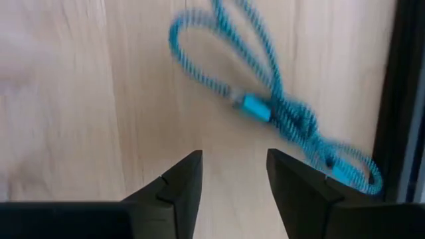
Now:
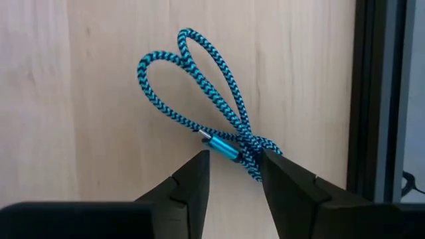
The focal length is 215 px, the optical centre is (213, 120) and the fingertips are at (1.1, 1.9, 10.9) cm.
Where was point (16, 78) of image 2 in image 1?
[50, 18]
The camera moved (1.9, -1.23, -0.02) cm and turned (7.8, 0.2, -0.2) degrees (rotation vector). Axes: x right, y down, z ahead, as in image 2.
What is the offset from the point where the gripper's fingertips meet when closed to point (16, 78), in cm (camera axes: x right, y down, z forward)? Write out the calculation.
In image 1: (50, 18)
Lens distortion: small
Without the rotation = (50, 18) rotated by (-7.8, -0.2, 0.2) degrees = (58, 51)
Parallax in x = 58 − 16 = 42 px
Pixels from centre = 58 − 213 = -155 px
Depth = (focal length × move right − pixels from centre × move ahead) / parallax = (215 × 1.9 − (-155) × (-0.02)) / 42 = (408.5 − 3.1) / 42 = 405.4 / 42 = 9.7 cm
Right of the camera ≈ -9.1 cm
Down from the camera ≈ -1.9 cm
Offset = (right, down, depth) − fingertips = (-9.1, -1.9, 9.7) − (1.1, 1.9, 10.9) = (-10.2, -3.8, -1.2) cm
Would the fingertips close on that exact spot? no
